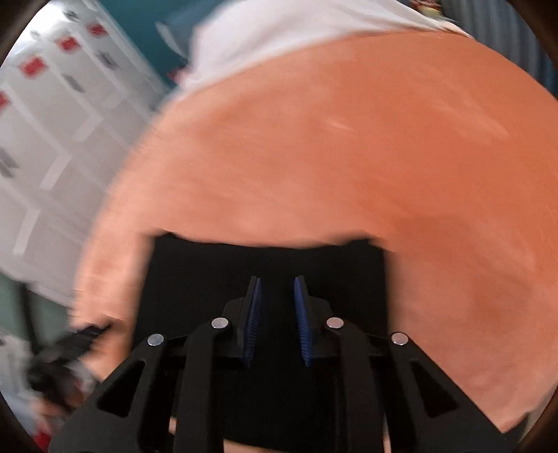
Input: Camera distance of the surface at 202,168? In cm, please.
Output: 39.7
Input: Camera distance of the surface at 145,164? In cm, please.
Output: 57.6
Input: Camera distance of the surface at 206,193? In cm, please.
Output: 34.6
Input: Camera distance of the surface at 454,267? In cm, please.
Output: 15.1
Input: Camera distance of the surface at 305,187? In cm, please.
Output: 26.8
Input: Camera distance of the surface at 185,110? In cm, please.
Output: 69.7
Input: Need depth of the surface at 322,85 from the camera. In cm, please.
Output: 39.2
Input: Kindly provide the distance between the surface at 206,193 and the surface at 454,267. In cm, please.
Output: 36.4
